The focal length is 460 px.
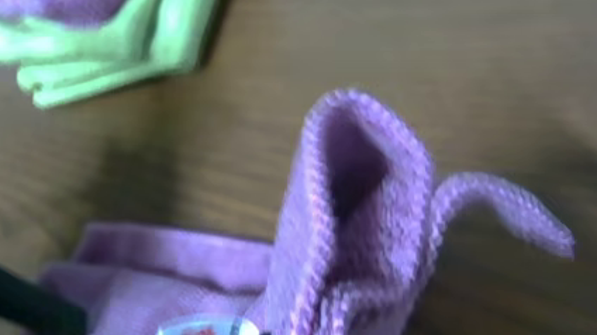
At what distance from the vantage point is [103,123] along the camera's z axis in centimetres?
32.7

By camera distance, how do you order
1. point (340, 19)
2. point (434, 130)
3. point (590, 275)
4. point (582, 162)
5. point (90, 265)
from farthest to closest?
point (340, 19) → point (90, 265) → point (434, 130) → point (582, 162) → point (590, 275)

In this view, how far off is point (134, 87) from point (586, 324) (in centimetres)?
30.3

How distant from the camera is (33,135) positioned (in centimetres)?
36.1

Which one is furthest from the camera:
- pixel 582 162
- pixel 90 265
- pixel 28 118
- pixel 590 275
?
pixel 28 118

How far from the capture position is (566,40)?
209 mm

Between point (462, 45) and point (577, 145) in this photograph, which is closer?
point (577, 145)

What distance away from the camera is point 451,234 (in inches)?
7.25

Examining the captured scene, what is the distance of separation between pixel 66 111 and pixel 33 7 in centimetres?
9.4

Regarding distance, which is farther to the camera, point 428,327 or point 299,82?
point 299,82

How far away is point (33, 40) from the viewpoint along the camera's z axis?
314 millimetres

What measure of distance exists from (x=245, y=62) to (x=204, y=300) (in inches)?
6.13

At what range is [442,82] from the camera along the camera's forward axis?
0.735 feet

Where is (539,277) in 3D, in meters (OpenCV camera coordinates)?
(0.086, 0.040, 0.163)

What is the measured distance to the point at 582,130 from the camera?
185 mm

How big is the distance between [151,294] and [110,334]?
0.086 ft

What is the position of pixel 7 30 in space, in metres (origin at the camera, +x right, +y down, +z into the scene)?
(-0.208, -0.098, 0.326)

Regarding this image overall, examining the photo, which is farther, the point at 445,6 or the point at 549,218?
the point at 445,6

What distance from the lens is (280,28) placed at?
0.297 metres

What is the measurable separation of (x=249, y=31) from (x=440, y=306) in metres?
0.217

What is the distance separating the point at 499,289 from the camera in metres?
0.166

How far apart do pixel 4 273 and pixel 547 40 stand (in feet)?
0.855

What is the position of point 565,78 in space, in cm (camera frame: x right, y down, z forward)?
(11.3, -3.8, 19.9)
